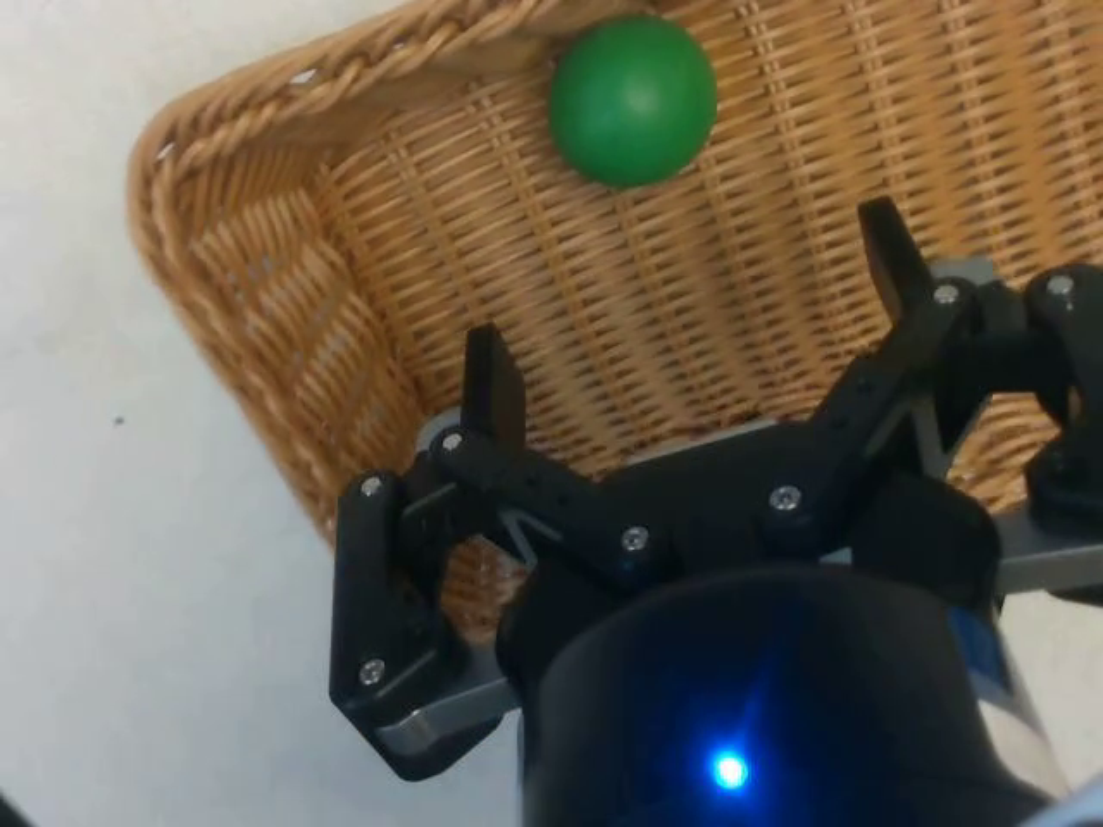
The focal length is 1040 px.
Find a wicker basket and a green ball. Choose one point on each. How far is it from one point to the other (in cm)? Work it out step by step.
Wicker basket: at (243, 276), depth ≈ 28.6 cm
Green ball: at (635, 99), depth ≈ 26.6 cm
Offset across the image ≈ 11.3 cm
Depth offset = 28.6 − 26.6 = 2.0 cm
Total distance = √(offset across the image² + depth offset²) = √(11.3² + 2.0²) = 11.5 cm
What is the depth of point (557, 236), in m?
0.315
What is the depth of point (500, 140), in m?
0.303
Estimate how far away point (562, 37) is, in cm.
27.2
